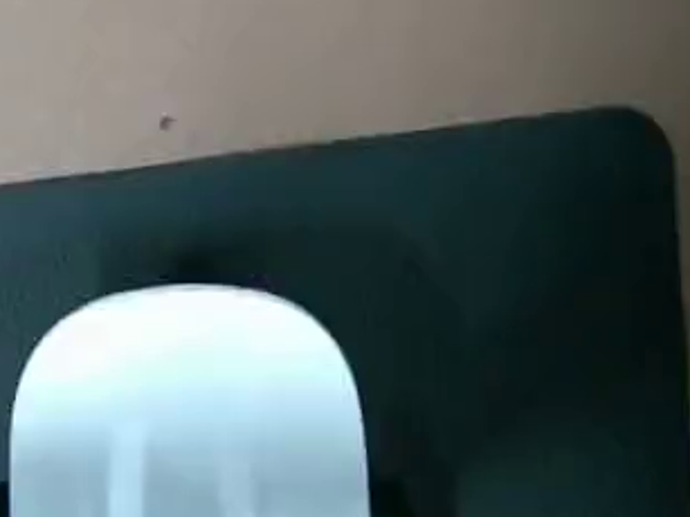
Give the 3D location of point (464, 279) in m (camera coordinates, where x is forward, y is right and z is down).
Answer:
(0.172, 0.022, 0.004)

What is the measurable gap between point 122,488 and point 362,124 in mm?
78

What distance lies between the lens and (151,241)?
16.4 cm

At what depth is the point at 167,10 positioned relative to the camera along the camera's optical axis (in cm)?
15.7

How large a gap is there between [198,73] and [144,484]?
7.4cm

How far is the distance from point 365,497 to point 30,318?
0.239 ft

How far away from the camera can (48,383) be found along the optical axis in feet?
0.437

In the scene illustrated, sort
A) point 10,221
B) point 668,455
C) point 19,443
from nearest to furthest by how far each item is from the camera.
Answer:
point 19,443 → point 10,221 → point 668,455

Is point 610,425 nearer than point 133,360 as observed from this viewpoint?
No

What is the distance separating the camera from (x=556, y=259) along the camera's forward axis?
0.567ft

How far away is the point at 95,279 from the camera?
6.49 inches

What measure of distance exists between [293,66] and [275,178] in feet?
0.070

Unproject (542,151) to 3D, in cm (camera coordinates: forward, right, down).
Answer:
(16.8, 3.7, -2.0)

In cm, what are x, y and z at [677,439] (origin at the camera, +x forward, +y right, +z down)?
(18.3, 6.5, 3.6)

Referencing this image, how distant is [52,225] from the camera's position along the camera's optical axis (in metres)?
0.162

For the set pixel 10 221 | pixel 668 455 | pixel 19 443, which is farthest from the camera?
pixel 668 455

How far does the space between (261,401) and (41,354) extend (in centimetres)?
3.5

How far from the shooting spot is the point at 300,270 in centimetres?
16.8

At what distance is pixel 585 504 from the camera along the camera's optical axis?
184mm

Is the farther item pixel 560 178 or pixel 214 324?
pixel 560 178

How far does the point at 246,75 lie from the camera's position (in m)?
0.161

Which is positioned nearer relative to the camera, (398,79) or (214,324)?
(214,324)
